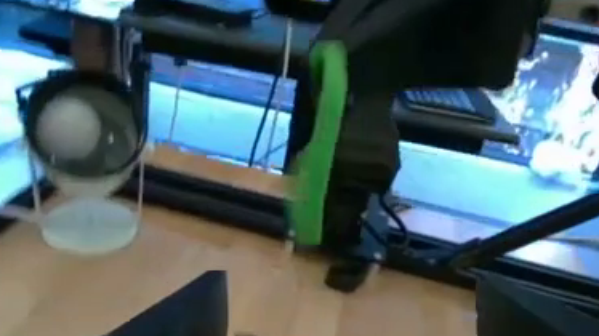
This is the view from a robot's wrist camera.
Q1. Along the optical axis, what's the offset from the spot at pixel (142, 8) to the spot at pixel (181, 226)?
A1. Approximately -36 centimetres.

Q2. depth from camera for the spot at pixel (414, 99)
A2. Approximately 102 centimetres.

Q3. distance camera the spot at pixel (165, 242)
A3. Approximately 60 centimetres.

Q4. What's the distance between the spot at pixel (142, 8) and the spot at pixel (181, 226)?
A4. Approximately 54 centimetres.

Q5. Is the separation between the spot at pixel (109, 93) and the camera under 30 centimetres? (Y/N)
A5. N.

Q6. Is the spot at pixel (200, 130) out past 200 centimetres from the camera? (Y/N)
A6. Y.

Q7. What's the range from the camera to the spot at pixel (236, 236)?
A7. Approximately 64 centimetres.

